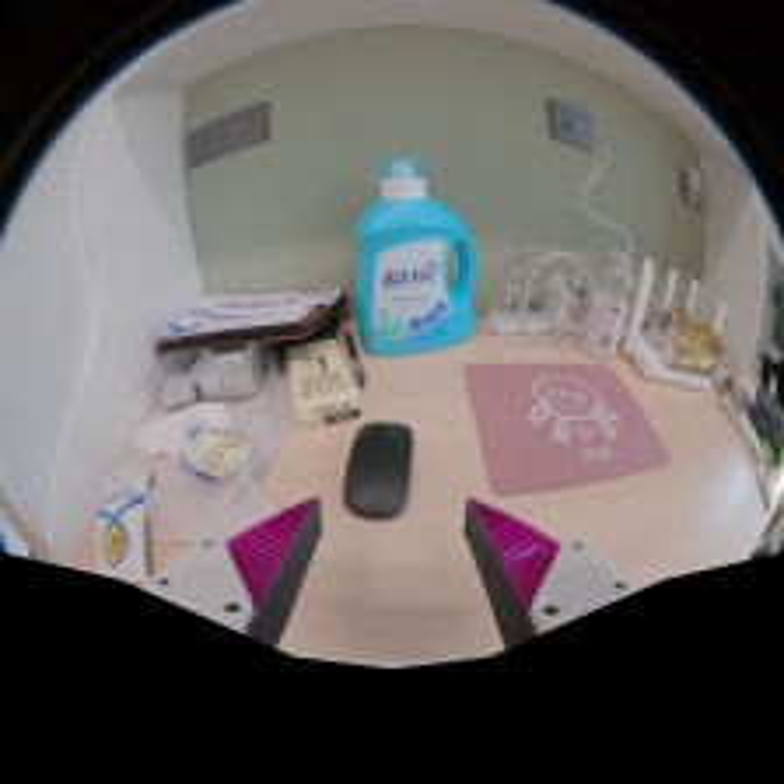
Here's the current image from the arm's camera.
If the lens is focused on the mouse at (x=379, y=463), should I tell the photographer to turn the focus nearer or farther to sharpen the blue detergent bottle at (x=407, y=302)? farther
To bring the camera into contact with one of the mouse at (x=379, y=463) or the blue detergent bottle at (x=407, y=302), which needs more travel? the blue detergent bottle
